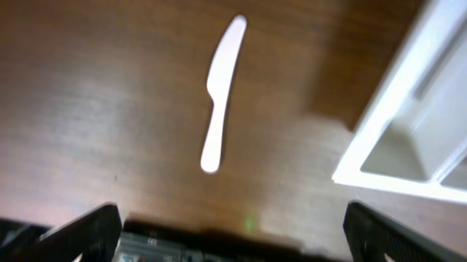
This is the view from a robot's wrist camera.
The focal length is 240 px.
planar gripper move to the knife at (224, 59) - 9mm left and 36mm up
